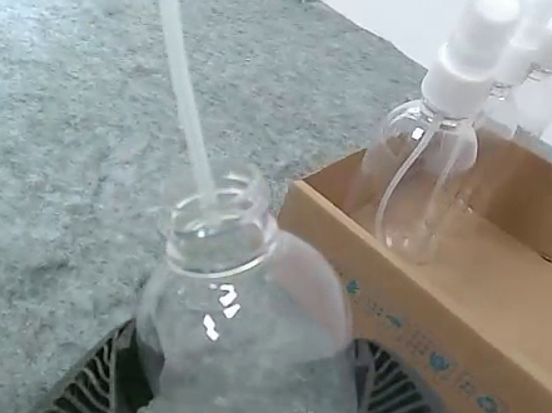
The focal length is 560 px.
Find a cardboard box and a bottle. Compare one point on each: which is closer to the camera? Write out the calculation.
Cardboard box: at (520, 324), depth ≈ 29.6 cm
Bottle: at (244, 324), depth ≈ 10.8 cm
Compare the depths: 10.8 < 29.6
Answer: bottle
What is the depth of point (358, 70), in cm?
44.7
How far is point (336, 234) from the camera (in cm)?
24.7
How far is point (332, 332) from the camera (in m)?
0.114
